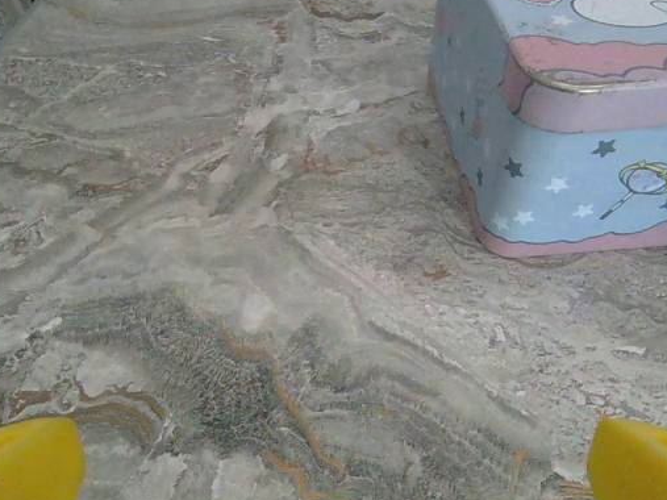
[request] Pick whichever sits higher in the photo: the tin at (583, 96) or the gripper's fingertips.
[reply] The tin at (583, 96) is higher in the photo.
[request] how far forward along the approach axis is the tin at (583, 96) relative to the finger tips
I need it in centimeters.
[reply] Roughly 7.1 centimeters.
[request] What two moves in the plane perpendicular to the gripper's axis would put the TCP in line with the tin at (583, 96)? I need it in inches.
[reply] Go 2.6 inches to the right and 2.0 inches up.
